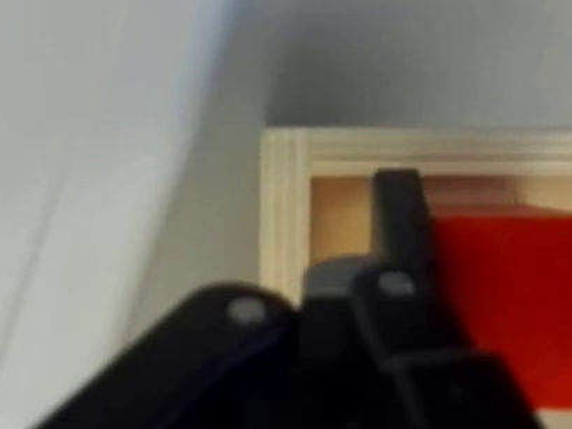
In this image, which is closer: the block near [544, 309] or point [18, 279]? The block near [544, 309] is nearer the lens.
In this image, which is closer: point [3, 170] or point [205, 364]? Point [205, 364] is nearer the lens.
In this image, which is closer: point [134, 293] or point [407, 174]? Point [407, 174] is nearer the lens.
